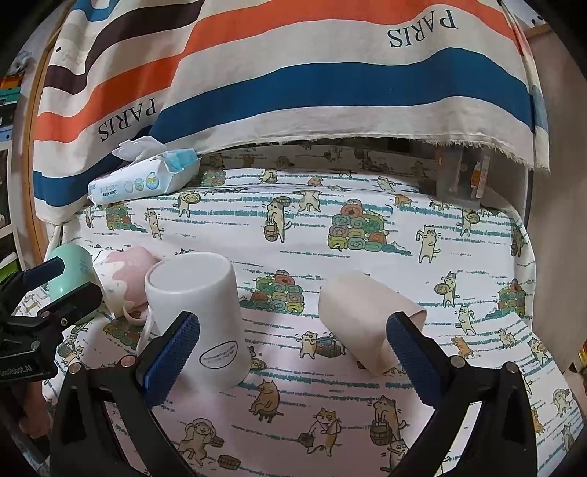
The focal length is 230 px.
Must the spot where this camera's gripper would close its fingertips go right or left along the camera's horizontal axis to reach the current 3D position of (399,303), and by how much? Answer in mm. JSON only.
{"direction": "right", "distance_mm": 97}

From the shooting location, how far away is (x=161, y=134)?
0.313 metres

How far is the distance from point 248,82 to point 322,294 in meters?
0.315

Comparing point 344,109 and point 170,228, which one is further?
point 170,228

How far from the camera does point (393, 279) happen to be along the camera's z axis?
27.7 cm

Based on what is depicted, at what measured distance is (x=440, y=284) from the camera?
269 millimetres

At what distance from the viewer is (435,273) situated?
0.267 metres

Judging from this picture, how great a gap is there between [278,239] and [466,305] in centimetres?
29.3

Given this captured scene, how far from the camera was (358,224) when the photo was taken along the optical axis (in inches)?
10.44

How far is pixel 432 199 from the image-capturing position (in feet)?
0.841

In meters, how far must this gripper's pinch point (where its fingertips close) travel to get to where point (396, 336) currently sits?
0.060

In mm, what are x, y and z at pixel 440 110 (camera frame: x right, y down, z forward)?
(171, -159, 185)

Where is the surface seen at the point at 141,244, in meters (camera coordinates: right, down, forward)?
(-0.259, -0.004, 0.322)

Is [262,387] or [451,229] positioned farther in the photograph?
[451,229]

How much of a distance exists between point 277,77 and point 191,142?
18.9 cm

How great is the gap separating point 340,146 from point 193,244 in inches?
12.05

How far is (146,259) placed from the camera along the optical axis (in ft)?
0.880

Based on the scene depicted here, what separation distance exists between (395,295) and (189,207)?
278mm

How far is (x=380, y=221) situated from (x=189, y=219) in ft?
0.826

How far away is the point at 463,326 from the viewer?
9.31 inches

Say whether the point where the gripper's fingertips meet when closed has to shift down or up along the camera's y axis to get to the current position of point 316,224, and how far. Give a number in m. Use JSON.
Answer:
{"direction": "up", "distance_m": 0.065}

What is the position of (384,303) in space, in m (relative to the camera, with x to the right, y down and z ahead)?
(0.083, 0.051, 0.190)

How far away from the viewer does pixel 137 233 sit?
1.037 ft

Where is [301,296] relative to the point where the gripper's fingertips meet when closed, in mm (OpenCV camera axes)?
(10, 30, 171)

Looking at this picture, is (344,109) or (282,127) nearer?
(344,109)
